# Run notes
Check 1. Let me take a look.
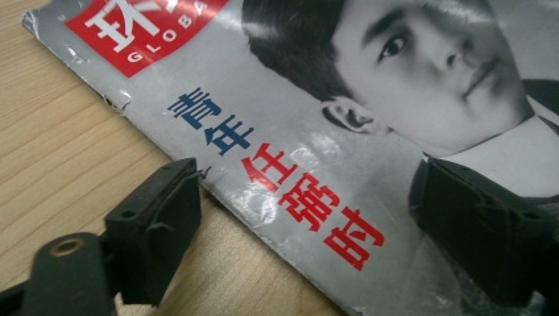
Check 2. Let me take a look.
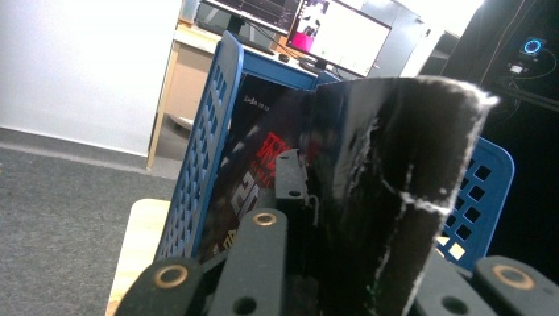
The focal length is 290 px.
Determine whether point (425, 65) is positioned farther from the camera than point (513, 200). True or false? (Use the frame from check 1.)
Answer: True.
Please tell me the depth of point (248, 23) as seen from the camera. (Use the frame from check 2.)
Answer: 170.2 cm.
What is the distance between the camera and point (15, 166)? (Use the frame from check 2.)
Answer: 120.2 cm.
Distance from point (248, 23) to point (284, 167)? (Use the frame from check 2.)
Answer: 180.2 cm.
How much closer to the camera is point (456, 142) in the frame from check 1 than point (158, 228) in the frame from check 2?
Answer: 27.9 cm.
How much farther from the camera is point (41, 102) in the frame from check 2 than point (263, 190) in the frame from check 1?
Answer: 114.4 cm.
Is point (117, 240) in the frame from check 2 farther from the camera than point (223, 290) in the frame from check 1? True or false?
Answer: True.
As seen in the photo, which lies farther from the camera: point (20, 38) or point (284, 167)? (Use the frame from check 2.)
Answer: Point (20, 38).
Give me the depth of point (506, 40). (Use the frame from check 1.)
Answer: 14.1 cm.
